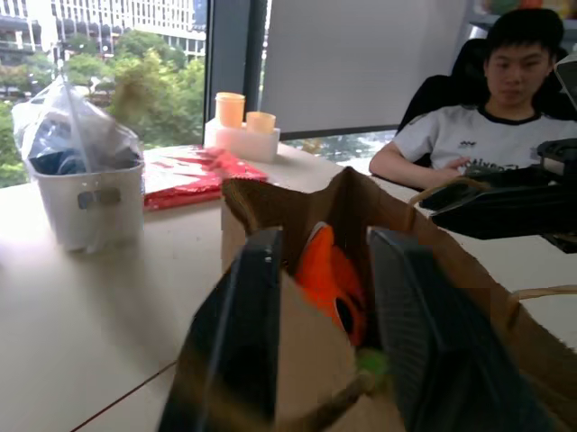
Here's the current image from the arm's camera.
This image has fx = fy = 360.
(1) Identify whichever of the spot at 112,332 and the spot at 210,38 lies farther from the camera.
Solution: the spot at 210,38
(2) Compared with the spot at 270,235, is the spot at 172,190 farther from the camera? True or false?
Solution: True.
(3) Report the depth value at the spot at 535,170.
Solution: It's about 0.20 m away.
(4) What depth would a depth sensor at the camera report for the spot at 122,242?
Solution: Estimated at 0.43 m.
